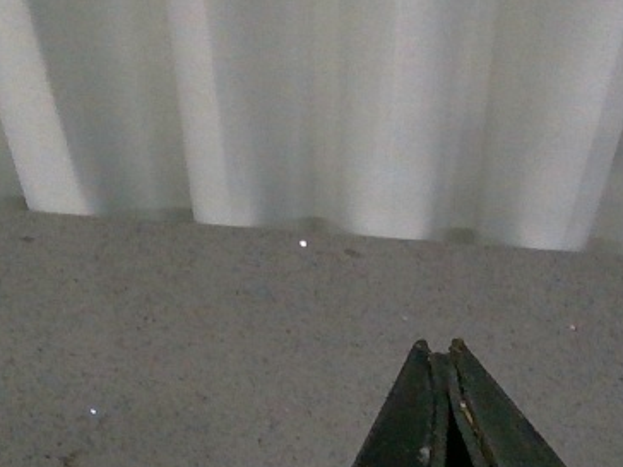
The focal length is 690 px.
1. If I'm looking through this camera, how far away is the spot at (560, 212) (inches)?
Approx. 22.1 in
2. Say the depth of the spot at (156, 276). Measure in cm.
Approx. 56.4 cm
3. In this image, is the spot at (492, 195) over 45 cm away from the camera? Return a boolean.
True
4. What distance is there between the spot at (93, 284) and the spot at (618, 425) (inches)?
Approx. 15.9 in
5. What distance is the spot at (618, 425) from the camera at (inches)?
Approx. 17.2 in
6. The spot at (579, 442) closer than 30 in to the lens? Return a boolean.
True
